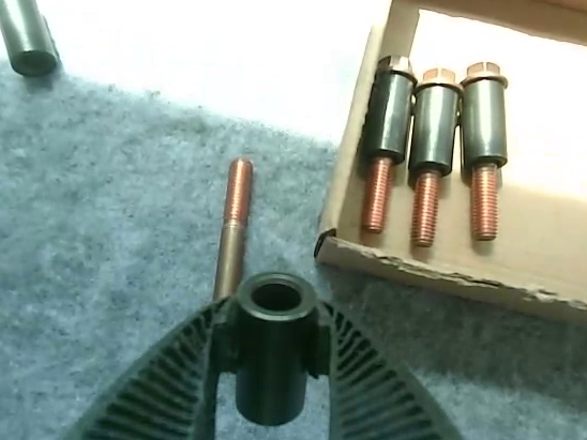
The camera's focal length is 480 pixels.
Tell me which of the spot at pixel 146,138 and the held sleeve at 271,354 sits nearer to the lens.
The held sleeve at 271,354

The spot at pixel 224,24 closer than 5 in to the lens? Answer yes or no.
No

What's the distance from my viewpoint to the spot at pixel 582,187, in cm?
Around 20.9 cm

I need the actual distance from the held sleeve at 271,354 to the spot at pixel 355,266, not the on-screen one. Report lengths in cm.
Around 7.4 cm

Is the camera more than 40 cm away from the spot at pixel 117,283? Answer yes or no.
No

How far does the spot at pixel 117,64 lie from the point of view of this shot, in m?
Around 0.216 m

